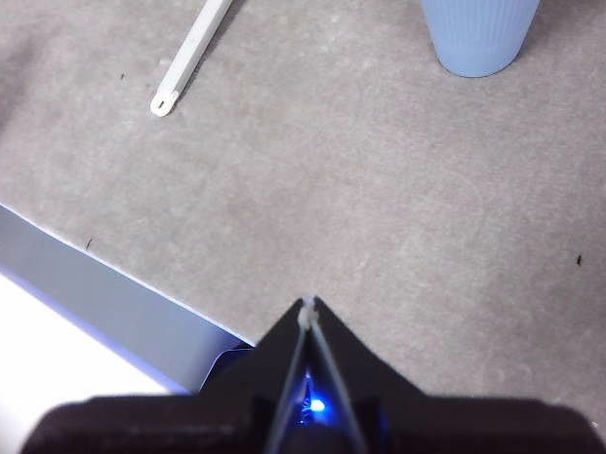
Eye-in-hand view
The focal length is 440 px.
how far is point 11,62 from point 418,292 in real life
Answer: Around 47.9 cm.
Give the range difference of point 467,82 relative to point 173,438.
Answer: Around 25.8 cm.
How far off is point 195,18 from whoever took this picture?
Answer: Around 40.2 cm.
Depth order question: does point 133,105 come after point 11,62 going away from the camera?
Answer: No.
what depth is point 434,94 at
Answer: Around 30.6 cm.
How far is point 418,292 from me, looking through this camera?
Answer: Around 27.2 cm.
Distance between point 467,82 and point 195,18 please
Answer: Around 25.0 cm.
